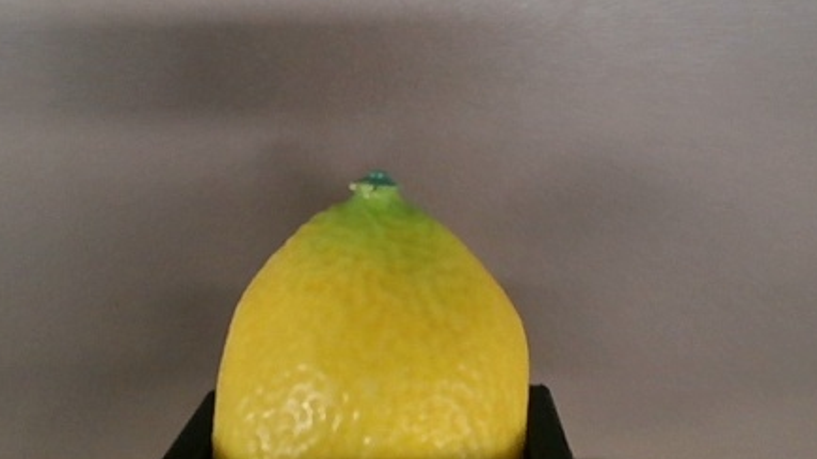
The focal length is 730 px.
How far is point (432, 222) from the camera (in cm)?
13.5
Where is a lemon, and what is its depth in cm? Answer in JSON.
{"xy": [369, 422], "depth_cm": 10.6}
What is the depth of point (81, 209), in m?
0.20
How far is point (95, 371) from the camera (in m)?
0.21
